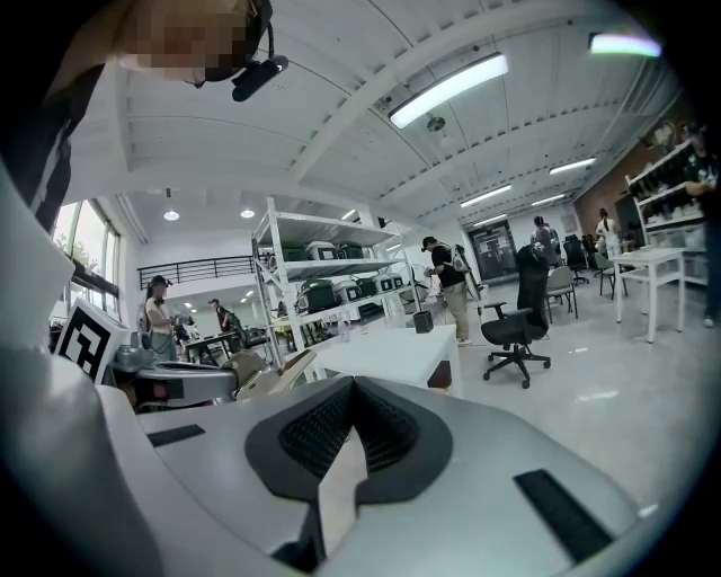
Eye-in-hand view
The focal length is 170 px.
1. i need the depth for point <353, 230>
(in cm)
184 cm.
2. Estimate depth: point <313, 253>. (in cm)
147 cm.
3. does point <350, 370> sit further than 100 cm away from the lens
No.
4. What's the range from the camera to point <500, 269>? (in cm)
453 cm.
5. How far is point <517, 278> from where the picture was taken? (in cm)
420 cm.
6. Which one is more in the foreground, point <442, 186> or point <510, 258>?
Point <442, 186>.
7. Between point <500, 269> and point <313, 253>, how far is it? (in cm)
585 cm.
